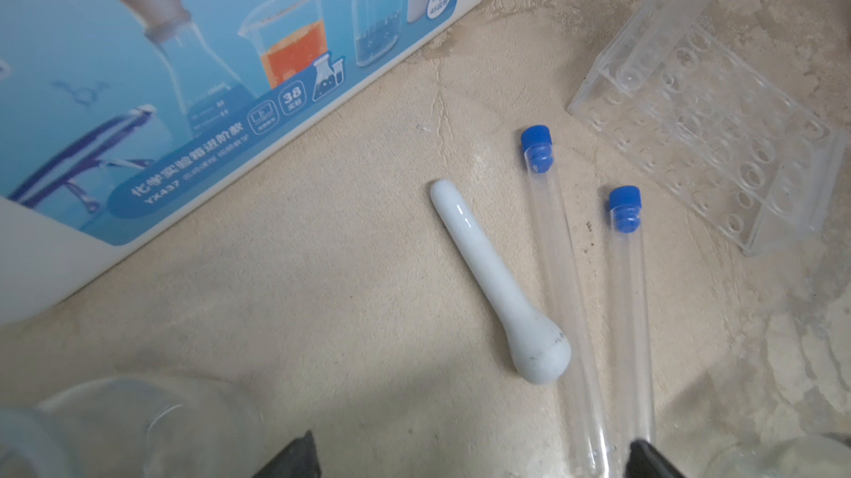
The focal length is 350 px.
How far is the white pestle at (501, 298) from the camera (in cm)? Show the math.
Real size ≈ 9.4 cm
Endpoints: (431, 201), (559, 378)
Apparent size = √((559 − 431)² + (378 − 201)²) = 218 px
Depth = focal length × real size ÷ apparent size = 350 × 9.4 ÷ 218 = 15.1 cm
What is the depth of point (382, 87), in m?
0.19
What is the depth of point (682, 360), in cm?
17.6
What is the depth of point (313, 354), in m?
0.15
